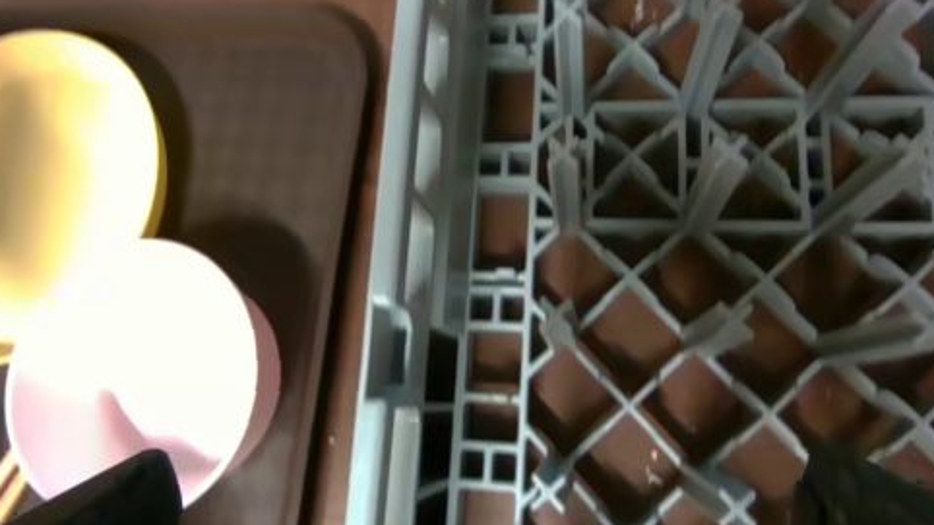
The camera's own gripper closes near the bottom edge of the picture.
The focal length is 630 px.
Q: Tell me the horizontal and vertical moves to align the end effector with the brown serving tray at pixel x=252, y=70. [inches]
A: left by 4.9 inches, then up by 1.2 inches
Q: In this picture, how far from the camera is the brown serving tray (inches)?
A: 13.4 inches
